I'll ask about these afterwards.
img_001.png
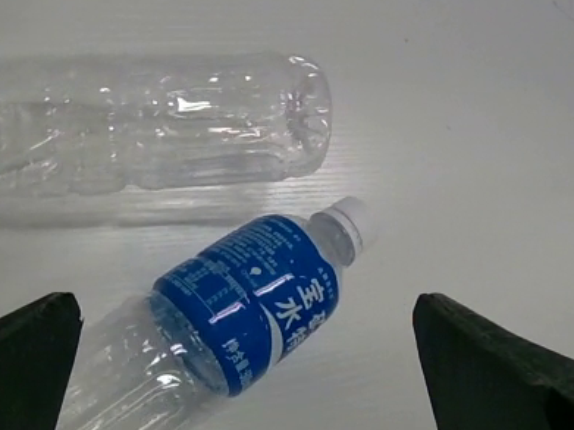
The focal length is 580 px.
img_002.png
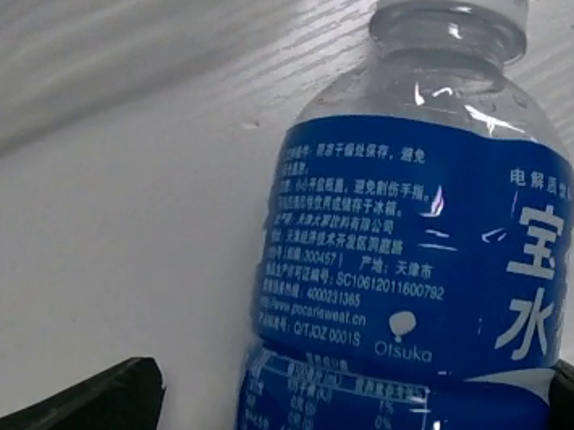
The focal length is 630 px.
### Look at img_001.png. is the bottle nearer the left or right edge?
Left.

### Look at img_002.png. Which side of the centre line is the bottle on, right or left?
Right.

